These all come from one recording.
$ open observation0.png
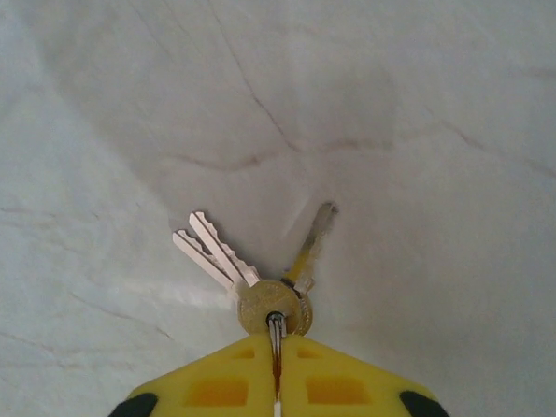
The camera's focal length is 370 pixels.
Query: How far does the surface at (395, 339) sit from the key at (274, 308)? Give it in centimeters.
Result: 3.3 cm.
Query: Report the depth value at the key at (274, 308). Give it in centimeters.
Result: 9.5 cm.
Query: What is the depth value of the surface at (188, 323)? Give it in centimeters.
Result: 10.4 cm.
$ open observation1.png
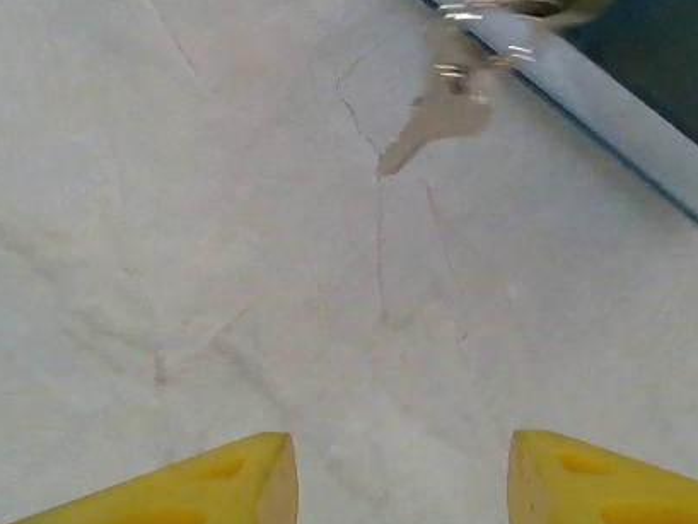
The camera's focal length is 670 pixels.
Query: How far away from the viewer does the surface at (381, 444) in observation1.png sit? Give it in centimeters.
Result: 19.5 cm.
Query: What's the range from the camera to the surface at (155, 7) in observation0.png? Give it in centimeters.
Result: 8.6 cm.
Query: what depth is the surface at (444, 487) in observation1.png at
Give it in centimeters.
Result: 19.3 cm.
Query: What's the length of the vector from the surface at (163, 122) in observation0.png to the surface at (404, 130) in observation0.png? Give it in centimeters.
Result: 5.8 cm.
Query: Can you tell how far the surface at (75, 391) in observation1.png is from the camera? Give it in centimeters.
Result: 18.9 cm.
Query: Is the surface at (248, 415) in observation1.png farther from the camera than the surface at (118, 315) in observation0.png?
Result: Yes.
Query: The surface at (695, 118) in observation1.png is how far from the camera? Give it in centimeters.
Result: 11.9 cm.
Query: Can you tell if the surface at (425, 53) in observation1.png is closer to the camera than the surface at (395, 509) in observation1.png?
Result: No.
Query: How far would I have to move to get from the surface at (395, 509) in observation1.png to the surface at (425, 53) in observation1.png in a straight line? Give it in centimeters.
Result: 16.7 cm.
